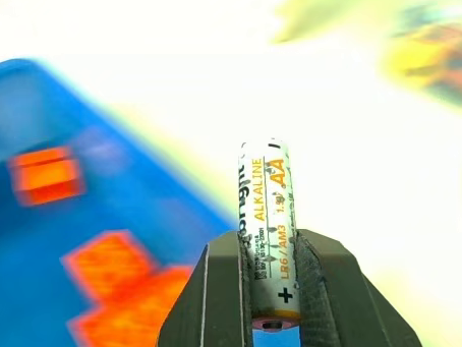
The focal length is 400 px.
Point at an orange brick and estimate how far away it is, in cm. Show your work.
Pixel: (113, 263)
Edges: (81, 288), (143, 248)
Size in pixels = sqrt((143 - 81)^2 + (288 - 248)^2) = 74 px
Real size: about 3.7 cm
Distance from the camera = focal length * real size / size in pixels = 400 * 3.7 / 74 = 20.0 cm
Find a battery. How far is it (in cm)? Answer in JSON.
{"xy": [267, 216], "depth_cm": 9.5}
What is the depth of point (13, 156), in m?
0.27
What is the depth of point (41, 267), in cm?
21.2
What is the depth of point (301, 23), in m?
0.40
